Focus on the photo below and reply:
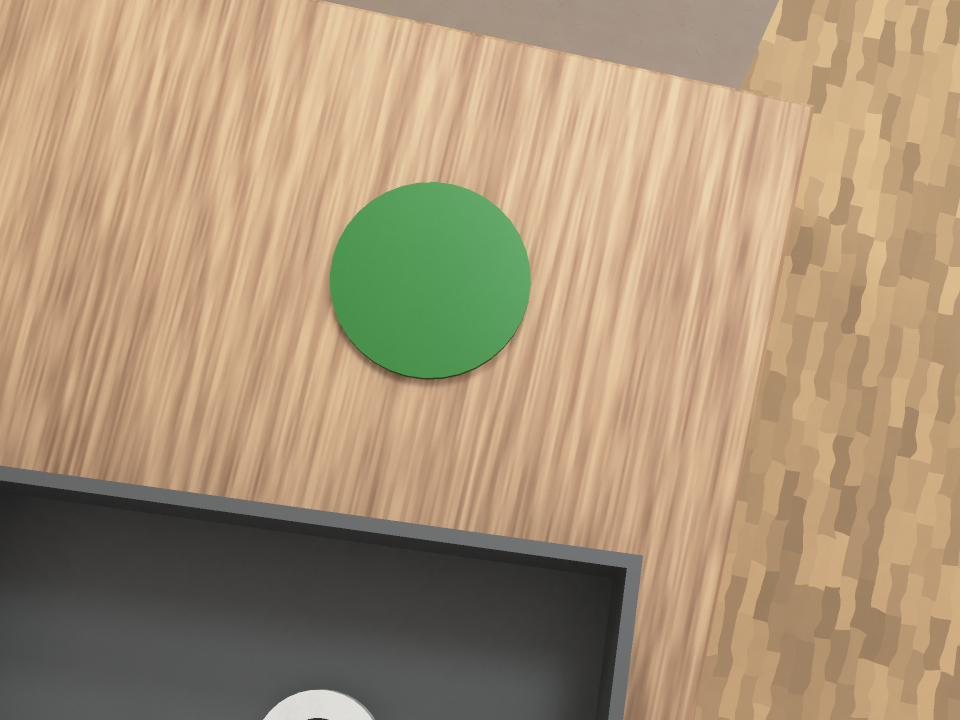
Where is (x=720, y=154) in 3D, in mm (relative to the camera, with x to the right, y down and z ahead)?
(112, -96, 806)

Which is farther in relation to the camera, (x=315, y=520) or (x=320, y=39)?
(x=320, y=39)

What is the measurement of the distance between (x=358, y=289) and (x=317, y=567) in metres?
0.128

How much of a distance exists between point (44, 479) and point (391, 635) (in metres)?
0.167

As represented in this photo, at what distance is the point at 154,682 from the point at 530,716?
0.166 metres

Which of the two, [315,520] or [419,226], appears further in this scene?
[419,226]

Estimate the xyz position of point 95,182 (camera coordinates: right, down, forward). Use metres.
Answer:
(-0.179, -0.083, 0.802)

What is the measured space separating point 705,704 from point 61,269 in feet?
2.861

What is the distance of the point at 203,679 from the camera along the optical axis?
759 millimetres

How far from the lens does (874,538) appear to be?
59.99 inches

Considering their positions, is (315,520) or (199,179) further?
(199,179)

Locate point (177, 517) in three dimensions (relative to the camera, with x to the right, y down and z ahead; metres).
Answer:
(-0.135, 0.070, 0.771)

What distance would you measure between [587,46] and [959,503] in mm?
526

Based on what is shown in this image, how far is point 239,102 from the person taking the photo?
31.87 inches

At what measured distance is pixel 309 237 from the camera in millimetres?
798

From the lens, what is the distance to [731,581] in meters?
1.517

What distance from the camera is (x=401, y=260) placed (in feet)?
2.598

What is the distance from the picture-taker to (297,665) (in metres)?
0.760

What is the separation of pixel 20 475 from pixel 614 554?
0.244 m

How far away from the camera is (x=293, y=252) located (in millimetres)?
797

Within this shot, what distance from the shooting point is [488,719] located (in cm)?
75.6
